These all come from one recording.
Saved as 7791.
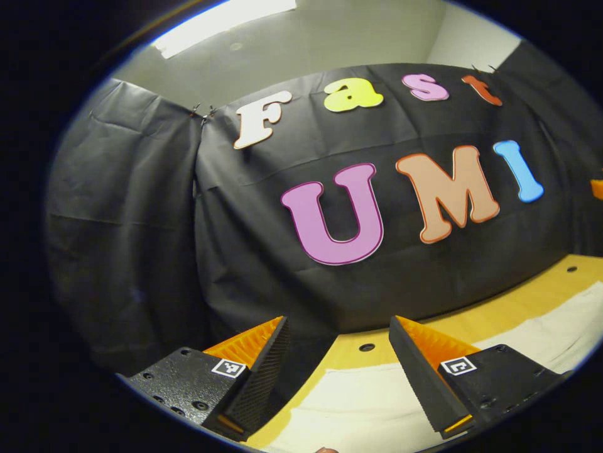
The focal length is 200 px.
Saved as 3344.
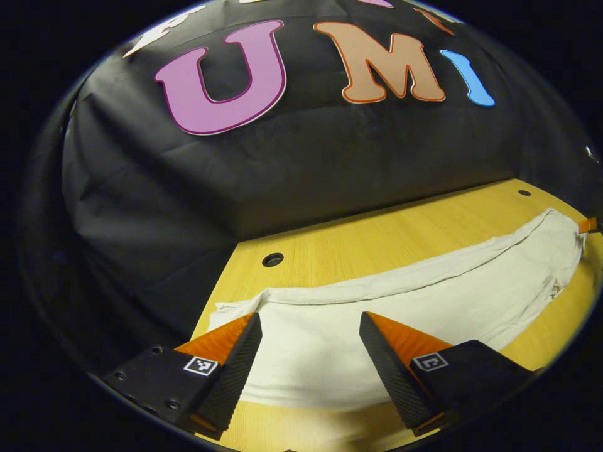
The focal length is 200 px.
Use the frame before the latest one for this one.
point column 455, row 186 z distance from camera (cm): 48.0
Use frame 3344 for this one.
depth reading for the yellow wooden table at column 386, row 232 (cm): 42.9
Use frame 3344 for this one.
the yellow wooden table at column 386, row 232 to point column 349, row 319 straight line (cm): 25.7
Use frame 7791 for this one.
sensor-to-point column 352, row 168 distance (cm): 59.8
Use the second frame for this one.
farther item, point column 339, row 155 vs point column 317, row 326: point column 339, row 155
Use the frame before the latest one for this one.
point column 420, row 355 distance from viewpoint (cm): 7.2
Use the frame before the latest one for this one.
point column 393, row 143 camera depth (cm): 56.7
